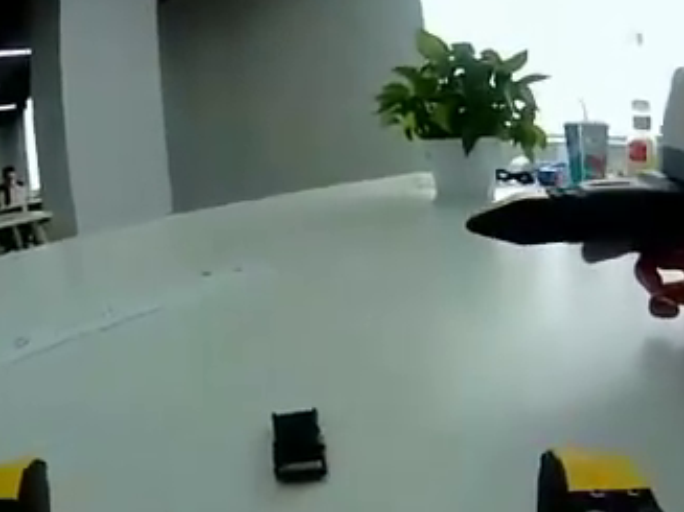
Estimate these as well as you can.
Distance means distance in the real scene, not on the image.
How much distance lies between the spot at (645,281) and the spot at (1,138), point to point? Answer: About 601.4 centimetres apart.
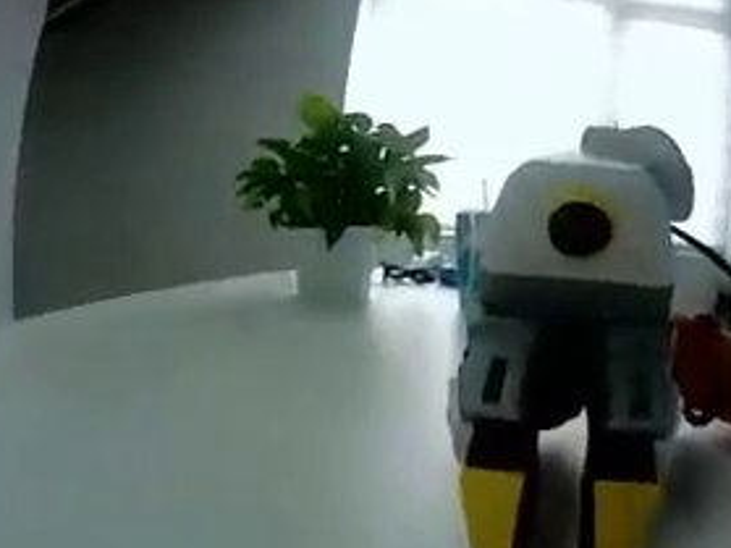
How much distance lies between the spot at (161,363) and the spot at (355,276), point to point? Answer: About 49.3 centimetres apart.
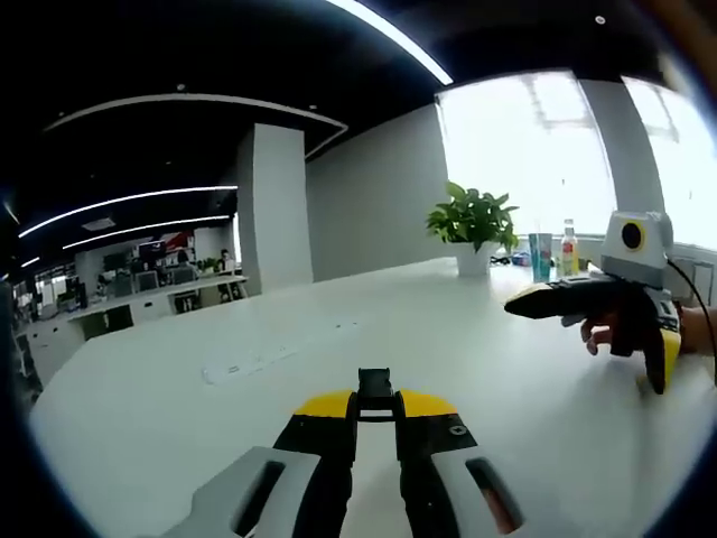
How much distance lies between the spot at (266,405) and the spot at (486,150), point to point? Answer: About 258.6 centimetres apart.
